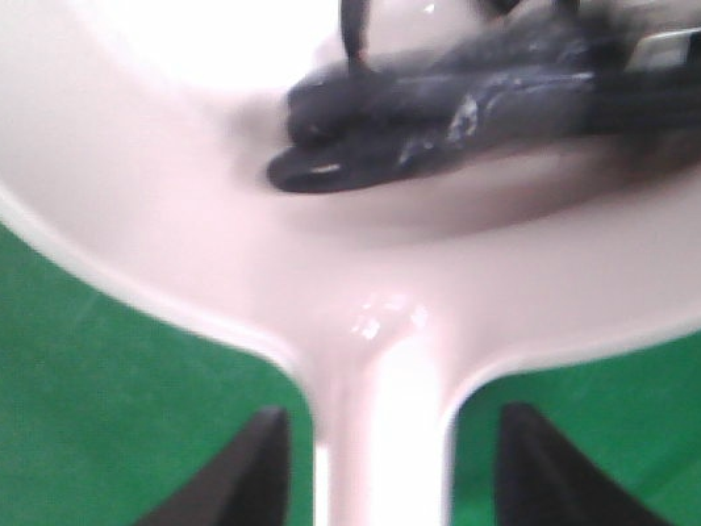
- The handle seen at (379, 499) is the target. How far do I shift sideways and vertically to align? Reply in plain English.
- In the plane perpendicular to the gripper's axis, the tool must move to align with the handle seen at (379, 499) by 3 millimeters to the left and 7 millimeters down.
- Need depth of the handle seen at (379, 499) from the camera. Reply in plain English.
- The handle seen at (379, 499) has a depth from the camera of 119 millimeters.
